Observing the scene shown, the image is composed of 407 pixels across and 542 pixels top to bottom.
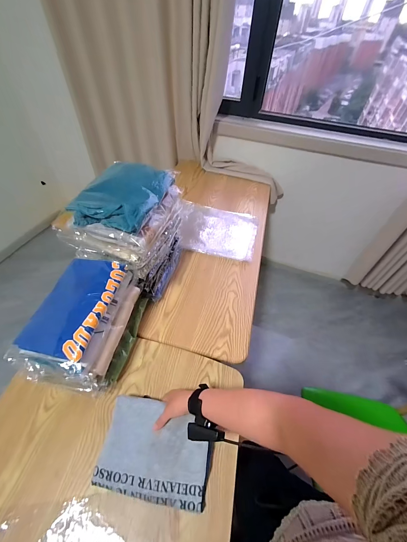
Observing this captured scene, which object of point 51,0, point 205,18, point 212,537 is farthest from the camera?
point 51,0

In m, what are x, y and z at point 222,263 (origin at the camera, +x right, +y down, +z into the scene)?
(0.073, -0.028, 0.893)

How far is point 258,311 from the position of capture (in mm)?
1625

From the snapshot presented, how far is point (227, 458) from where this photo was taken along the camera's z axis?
1.692ft

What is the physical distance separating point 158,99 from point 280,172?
2.787 feet

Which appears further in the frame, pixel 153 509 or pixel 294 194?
pixel 294 194

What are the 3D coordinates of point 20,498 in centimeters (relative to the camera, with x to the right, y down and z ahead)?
(-36.6, 45.5, 46.0)

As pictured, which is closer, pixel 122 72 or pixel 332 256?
pixel 122 72

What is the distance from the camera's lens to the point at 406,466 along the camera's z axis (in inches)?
6.20

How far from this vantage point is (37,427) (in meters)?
0.54

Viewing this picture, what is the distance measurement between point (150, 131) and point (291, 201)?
3.374 ft

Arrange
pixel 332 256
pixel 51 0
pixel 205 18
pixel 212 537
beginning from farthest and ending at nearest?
pixel 332 256
pixel 51 0
pixel 205 18
pixel 212 537

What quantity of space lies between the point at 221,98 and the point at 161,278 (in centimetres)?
107.0

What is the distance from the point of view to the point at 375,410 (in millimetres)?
890

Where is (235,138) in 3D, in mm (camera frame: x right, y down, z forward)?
(197, -813, 1408)

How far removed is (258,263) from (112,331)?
583 mm

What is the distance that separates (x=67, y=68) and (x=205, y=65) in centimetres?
80.3

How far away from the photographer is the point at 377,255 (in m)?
1.42

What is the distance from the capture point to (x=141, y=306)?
0.70 metres

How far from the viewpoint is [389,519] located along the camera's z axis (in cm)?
14.7

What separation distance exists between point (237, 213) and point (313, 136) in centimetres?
71.4

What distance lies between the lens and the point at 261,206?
1184mm

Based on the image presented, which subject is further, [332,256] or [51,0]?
[332,256]
